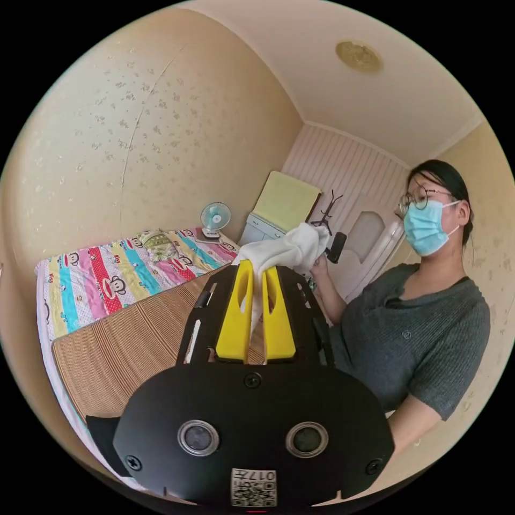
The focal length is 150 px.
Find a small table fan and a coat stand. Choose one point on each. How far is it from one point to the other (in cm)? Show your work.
Small table fan: at (214, 217), depth ~ 143.7 cm
Coat stand: at (326, 212), depth ~ 212.3 cm
Offset in the image plane ~ 151.5 cm
Depth offset = 212.3 - 143.7 = 68.6 cm
Total distance = sqrt(offset in the image plane**2 + depth offset**2) = sqrt(151.5**2 + 68.6**2) = 166.3 cm
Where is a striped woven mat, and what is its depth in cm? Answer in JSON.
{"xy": [134, 338], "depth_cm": 49.7}
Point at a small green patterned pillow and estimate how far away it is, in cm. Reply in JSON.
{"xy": [155, 240], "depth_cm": 106.8}
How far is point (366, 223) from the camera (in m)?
1.94
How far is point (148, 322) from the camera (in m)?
0.60
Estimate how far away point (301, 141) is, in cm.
205.4
